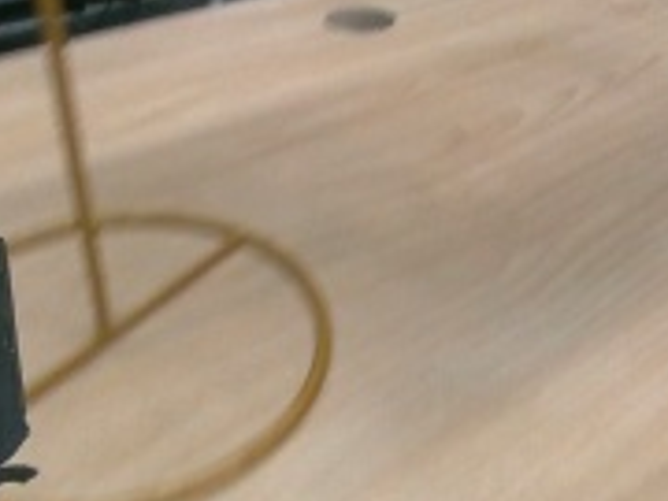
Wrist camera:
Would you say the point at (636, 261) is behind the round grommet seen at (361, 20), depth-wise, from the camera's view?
No.
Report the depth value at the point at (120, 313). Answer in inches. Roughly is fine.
12 in.
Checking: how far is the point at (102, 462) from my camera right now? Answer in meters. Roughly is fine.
0.25 m.
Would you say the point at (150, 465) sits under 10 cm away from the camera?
No.
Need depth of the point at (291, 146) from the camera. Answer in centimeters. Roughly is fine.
42 cm.
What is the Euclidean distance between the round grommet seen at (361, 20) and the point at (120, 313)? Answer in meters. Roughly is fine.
0.34 m.
